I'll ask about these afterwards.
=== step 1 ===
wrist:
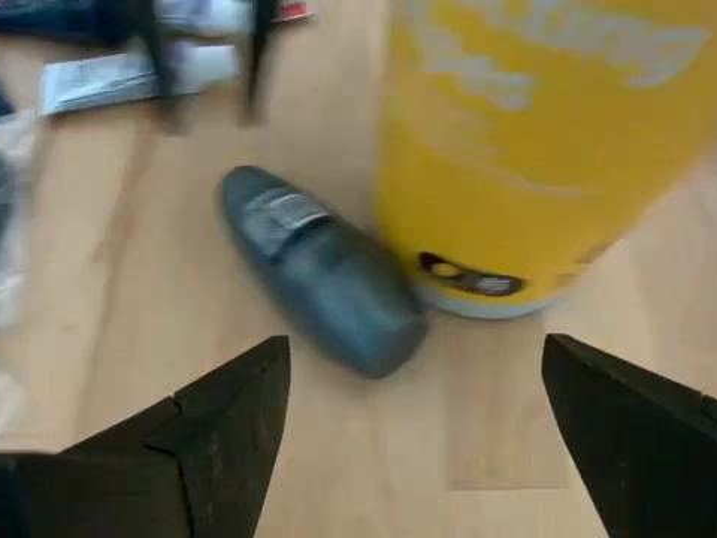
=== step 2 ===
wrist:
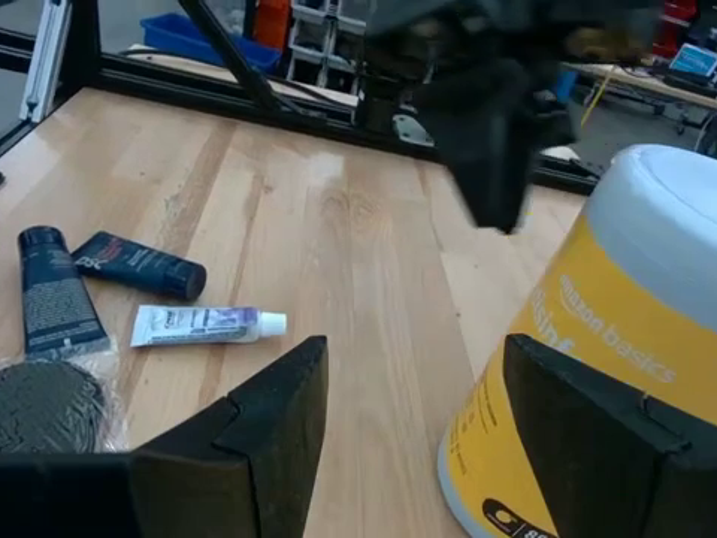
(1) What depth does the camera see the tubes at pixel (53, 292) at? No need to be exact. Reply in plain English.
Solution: It's about 316 millimetres away.
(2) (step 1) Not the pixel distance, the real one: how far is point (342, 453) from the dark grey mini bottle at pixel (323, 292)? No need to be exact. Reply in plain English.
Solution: The distance is about 65 millimetres.
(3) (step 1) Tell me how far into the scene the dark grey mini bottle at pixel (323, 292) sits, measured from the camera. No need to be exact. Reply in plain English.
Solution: Roughly 170 millimetres.
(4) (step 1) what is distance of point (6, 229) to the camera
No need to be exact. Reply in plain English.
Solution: Point (6, 229) sits about 218 millimetres away.
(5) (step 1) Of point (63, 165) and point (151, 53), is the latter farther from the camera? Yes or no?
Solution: No
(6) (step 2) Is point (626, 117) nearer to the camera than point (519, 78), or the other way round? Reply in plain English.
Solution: Point (519, 78), by the look of it.
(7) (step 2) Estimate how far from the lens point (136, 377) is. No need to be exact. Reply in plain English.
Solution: Around 303 millimetres.
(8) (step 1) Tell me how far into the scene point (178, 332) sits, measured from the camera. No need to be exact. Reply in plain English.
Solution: It's roughly 204 millimetres from the lens.
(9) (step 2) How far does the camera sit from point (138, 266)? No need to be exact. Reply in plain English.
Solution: 351 millimetres, roughly.
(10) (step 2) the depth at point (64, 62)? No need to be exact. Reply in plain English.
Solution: 543 millimetres or so.
